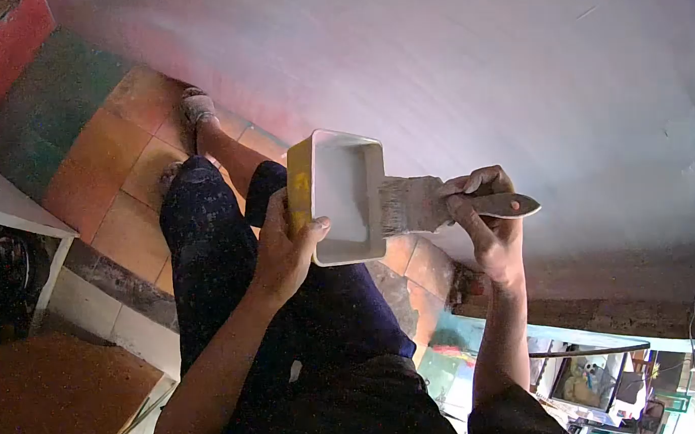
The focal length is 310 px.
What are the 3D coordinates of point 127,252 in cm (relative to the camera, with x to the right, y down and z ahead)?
(-64.0, 9.1, 74.4)

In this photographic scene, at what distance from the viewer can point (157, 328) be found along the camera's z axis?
0.765 meters

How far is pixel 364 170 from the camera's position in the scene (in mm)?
420

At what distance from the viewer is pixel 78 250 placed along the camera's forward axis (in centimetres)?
67.5

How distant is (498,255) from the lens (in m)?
0.302

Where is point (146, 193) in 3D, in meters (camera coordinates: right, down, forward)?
(-0.584, -0.083, 0.779)

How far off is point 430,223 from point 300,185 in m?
0.157

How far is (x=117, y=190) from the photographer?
2.434 ft

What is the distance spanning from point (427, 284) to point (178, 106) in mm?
1094

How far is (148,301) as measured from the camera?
76.2 centimetres

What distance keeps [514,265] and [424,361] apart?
3.295 feet

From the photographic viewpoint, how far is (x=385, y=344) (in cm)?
44.8

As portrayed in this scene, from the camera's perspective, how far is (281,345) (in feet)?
1.325

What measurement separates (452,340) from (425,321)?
0.176 metres

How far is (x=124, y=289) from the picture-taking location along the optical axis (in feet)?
2.387

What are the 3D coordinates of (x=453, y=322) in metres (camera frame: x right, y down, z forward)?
(0.450, 0.426, 1.191)
